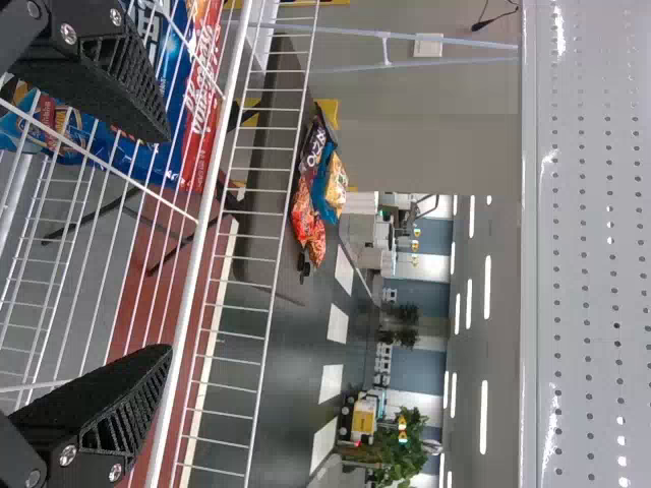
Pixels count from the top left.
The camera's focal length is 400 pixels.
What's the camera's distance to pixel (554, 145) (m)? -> 0.39
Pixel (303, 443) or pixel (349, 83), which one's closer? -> pixel (349, 83)
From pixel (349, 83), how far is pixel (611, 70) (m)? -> 1.43
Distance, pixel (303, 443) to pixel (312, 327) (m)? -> 1.35
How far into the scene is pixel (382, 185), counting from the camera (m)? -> 2.21
